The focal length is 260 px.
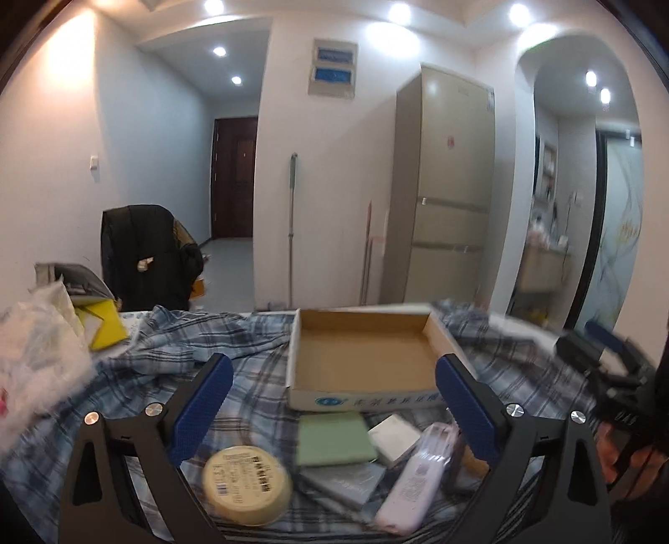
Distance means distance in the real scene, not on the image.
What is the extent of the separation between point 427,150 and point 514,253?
1.032 metres

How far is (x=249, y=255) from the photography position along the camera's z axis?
3.433 metres

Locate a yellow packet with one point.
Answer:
[105, 327]

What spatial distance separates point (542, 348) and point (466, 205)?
3.959 feet

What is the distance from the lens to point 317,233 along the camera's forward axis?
1766mm

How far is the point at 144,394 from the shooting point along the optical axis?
240 mm

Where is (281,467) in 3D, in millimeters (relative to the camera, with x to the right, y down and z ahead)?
(-43, 149, 165)

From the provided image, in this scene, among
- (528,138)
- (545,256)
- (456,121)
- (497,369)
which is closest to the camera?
(497,369)

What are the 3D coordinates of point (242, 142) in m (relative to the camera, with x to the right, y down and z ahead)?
(-1.542, -2.341, 3.660)

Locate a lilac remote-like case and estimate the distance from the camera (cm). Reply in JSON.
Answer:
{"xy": [418, 473], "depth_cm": 18.4}

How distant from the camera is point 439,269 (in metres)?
1.448

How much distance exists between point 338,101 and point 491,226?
4.668ft

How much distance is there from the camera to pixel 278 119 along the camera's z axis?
145.8 cm

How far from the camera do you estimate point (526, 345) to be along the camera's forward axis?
35.1cm

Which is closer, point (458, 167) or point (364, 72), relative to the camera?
point (458, 167)

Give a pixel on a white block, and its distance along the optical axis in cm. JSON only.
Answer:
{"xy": [393, 440], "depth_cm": 22.4}

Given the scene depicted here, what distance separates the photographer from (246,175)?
387.2 centimetres

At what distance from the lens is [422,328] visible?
1.499 feet

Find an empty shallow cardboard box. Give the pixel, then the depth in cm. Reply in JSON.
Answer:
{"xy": [364, 360], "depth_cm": 37.8}

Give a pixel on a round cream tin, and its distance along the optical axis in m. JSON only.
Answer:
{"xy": [247, 486], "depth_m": 0.141}

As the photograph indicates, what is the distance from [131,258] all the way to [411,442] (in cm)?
152.7

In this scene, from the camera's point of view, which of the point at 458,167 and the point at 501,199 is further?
the point at 501,199

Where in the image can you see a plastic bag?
(38, 347)
